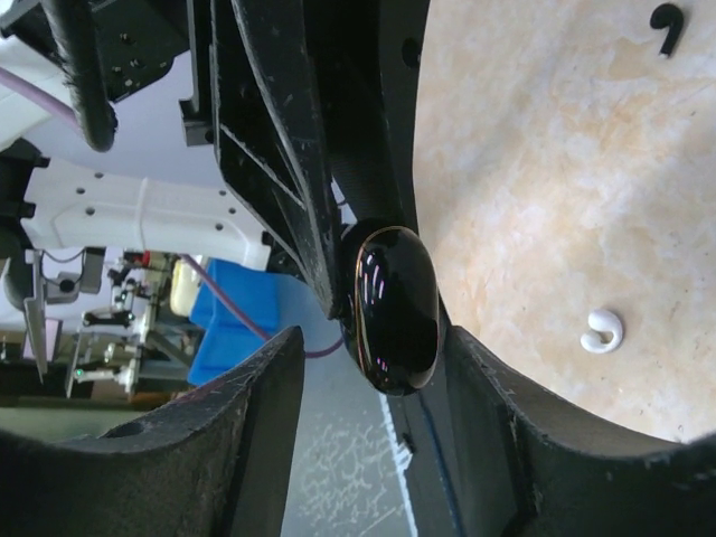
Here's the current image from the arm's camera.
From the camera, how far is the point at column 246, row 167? 7.3 in
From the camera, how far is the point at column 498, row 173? 16.3 in
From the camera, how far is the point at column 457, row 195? 18.2 in
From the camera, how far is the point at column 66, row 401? 173.6 in
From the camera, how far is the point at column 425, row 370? 5.6 in
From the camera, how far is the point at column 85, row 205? 16.1 in
